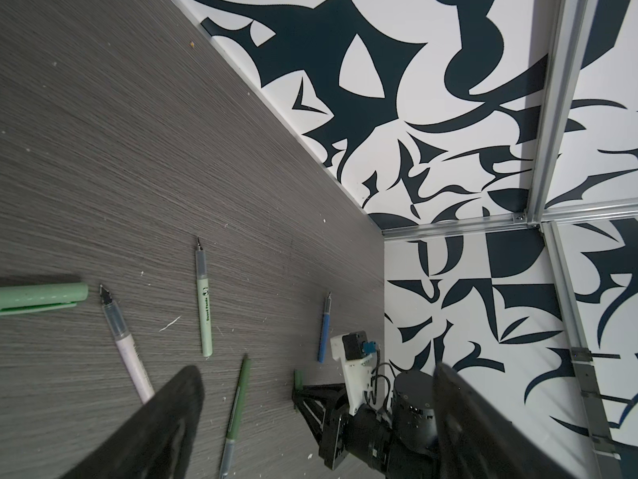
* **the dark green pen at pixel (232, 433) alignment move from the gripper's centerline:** left: 9.4 cm, down: 25.9 cm
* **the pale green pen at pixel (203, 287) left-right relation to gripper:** left
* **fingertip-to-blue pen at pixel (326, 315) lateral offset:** right: 3.0 cm
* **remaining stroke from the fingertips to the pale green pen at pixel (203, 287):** 18.0 cm
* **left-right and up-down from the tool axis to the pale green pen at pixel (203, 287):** left: 12.0 cm, down: 10.2 cm
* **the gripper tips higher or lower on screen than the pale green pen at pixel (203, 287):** lower
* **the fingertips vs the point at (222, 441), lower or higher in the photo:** higher
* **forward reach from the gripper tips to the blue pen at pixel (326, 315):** 33.3 cm
